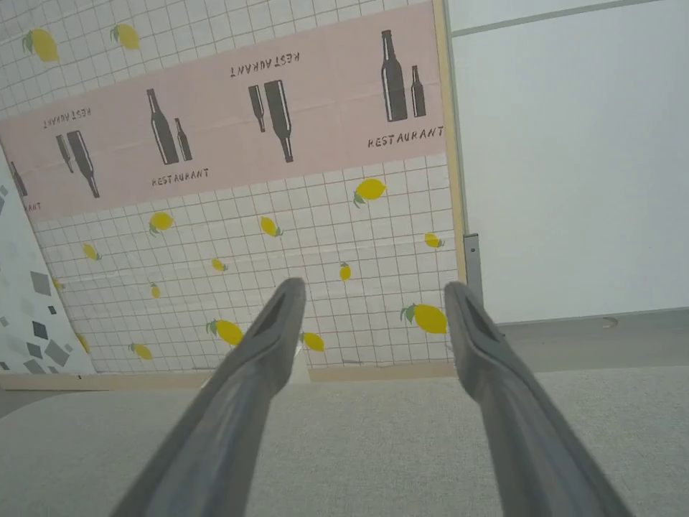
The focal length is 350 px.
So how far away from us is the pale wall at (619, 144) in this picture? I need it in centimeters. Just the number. 88.1
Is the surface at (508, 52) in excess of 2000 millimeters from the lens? No.
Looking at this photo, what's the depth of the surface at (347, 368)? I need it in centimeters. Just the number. 104.4
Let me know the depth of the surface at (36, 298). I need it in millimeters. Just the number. 1226
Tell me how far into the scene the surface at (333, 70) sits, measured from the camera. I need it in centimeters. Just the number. 81.5
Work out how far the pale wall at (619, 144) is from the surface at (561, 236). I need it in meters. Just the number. 0.278
